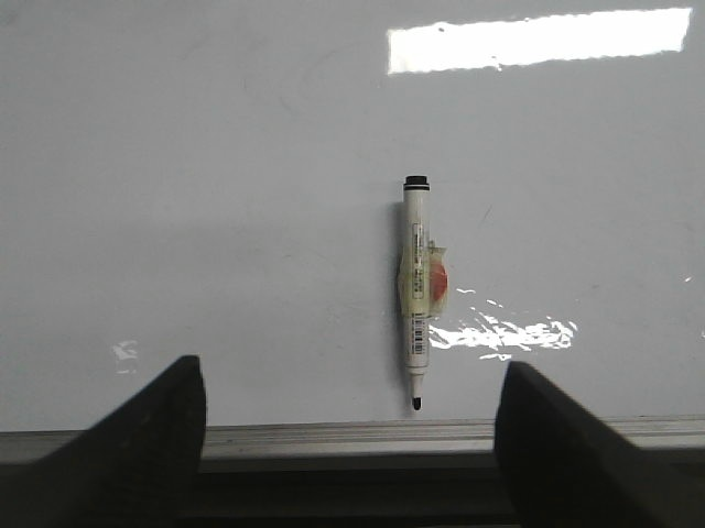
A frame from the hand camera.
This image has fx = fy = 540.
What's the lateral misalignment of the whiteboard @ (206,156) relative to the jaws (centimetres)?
Left 8.9 centimetres.
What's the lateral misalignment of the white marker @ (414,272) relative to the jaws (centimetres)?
Right 3.9 centimetres.
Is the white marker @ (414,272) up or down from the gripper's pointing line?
Down.
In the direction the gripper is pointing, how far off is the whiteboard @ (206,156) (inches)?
9.7 inches.
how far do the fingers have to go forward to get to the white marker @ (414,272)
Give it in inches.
7.5 inches.
